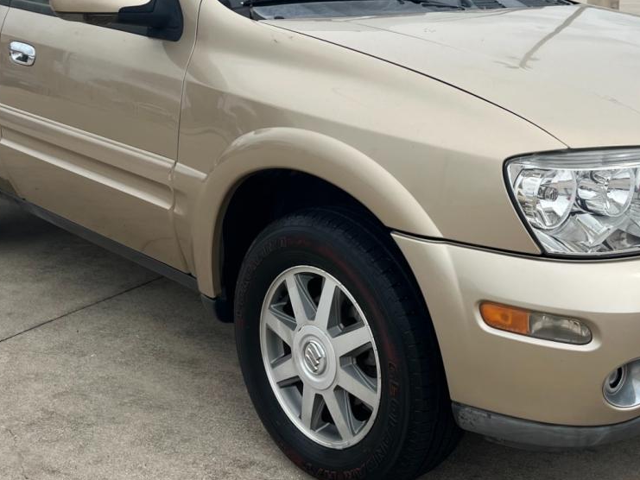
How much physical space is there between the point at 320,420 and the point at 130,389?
93 centimetres

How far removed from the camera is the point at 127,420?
3.36 m

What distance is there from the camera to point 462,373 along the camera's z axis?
238 centimetres

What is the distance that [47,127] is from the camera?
378 centimetres

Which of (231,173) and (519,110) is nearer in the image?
(519,110)

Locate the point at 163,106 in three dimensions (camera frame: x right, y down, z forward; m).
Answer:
(-0.49, -0.42, 3.16)

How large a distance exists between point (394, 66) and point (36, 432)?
169cm

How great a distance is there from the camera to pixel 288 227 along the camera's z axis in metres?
2.74

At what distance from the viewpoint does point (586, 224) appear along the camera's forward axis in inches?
88.2

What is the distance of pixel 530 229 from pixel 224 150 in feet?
3.43

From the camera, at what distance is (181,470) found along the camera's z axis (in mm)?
3036

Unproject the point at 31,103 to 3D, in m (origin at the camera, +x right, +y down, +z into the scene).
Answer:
(-1.09, -0.52, 3.85)

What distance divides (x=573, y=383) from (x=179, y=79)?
154cm

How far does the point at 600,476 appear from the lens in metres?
2.96

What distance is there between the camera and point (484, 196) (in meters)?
2.28

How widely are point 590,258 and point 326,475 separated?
1054 millimetres

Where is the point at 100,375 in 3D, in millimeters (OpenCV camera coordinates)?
(-790, 489, 3711)

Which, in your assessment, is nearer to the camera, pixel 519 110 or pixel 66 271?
pixel 519 110

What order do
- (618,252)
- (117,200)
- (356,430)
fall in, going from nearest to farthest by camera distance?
(618,252) < (356,430) < (117,200)

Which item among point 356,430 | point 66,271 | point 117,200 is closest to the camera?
point 356,430

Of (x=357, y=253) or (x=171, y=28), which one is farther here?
(x=171, y=28)

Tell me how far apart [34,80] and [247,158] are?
136cm

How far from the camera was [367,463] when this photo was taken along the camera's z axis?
270 centimetres
